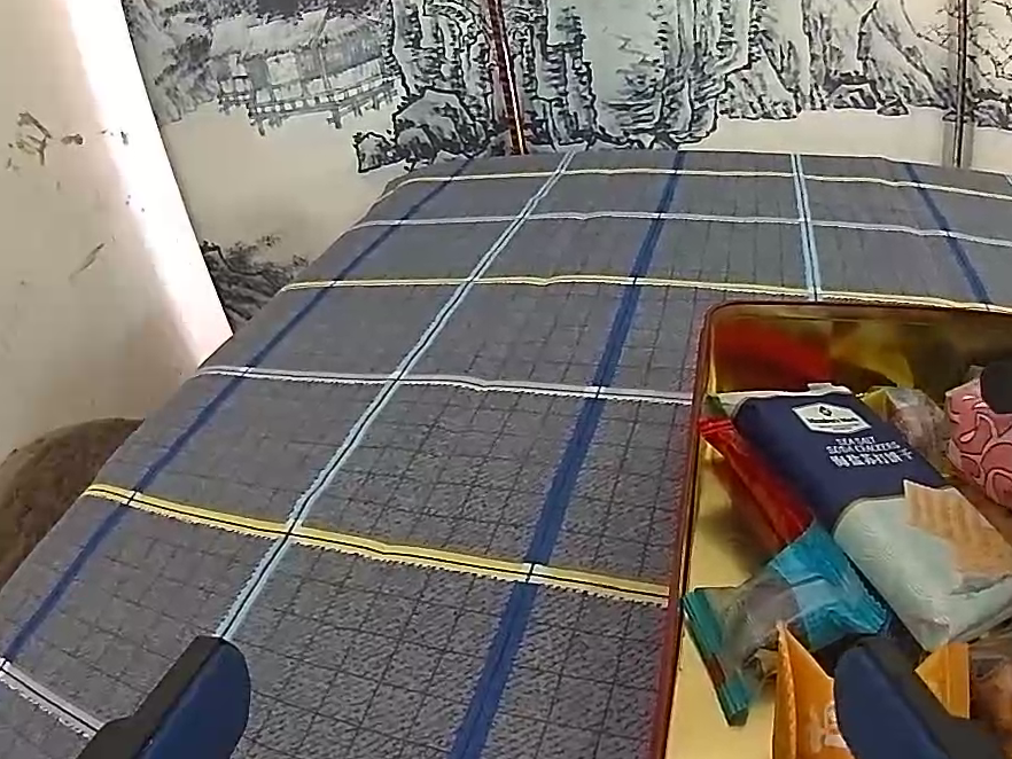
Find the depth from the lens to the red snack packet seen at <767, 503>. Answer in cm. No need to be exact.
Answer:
approximately 24 centimeters
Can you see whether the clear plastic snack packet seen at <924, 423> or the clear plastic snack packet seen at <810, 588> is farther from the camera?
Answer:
the clear plastic snack packet seen at <924, 423>
